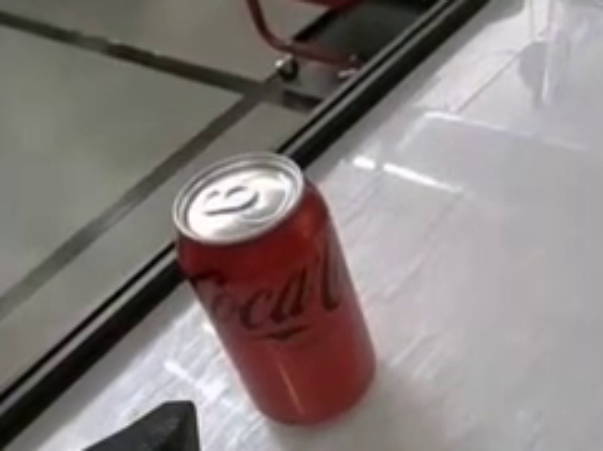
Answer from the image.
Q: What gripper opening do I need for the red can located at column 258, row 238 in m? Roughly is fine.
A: 0.06 m.
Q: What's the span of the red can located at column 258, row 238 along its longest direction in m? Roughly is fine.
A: 0.13 m.
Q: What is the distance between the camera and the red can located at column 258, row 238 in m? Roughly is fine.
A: 0.32 m.
